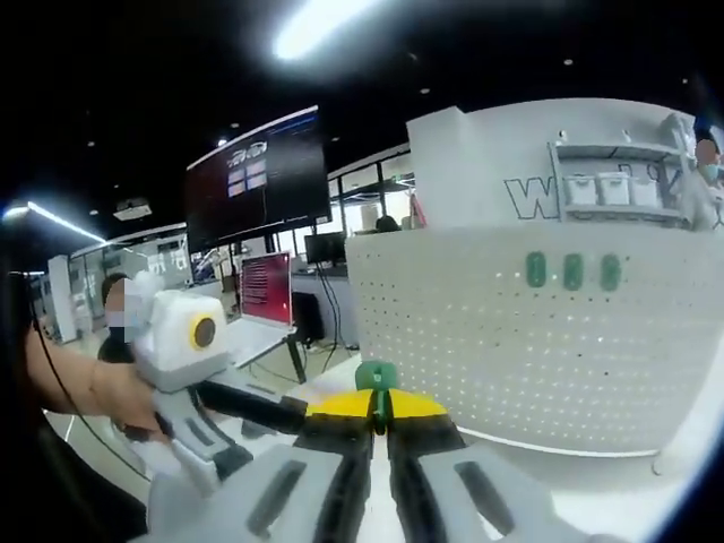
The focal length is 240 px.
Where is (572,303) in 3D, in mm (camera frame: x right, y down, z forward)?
(242, 32, 221)

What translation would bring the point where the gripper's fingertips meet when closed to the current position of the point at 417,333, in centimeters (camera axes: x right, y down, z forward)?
(5.9, 3.9, 27.1)

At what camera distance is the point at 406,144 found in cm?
343.0

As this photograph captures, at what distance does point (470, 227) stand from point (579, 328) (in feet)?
0.67

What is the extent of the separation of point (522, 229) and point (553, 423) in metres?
0.31

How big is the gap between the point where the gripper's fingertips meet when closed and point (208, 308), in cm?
13.4

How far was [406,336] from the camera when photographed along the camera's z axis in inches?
16.40

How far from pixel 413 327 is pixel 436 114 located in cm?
295.1

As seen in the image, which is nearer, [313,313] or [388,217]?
[388,217]

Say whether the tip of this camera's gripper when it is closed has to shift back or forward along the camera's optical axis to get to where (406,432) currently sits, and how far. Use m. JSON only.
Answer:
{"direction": "back", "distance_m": 0.060}

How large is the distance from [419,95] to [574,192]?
190.1 cm

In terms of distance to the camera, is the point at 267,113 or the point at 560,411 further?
the point at 267,113

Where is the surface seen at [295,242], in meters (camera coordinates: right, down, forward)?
(-1.843, -0.807, 5.211)

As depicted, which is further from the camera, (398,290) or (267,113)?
(267,113)

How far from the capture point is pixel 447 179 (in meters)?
2.54

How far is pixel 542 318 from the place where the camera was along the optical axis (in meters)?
0.25

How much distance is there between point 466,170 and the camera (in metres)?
2.37

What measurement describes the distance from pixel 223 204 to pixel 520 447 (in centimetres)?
99.7

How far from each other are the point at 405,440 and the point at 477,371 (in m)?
0.32

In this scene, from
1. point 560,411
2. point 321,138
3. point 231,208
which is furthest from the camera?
point 231,208

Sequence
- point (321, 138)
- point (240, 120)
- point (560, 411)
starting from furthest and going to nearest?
1. point (240, 120)
2. point (321, 138)
3. point (560, 411)

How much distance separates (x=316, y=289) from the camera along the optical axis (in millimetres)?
2752

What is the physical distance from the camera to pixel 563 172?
170.4cm

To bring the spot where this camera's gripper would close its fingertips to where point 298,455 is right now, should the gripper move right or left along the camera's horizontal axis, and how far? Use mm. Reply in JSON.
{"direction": "left", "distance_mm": 33}

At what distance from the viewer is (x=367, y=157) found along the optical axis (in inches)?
158.07

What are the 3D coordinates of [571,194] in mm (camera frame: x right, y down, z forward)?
(1589, -685, 1374)

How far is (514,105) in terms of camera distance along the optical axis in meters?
1.89
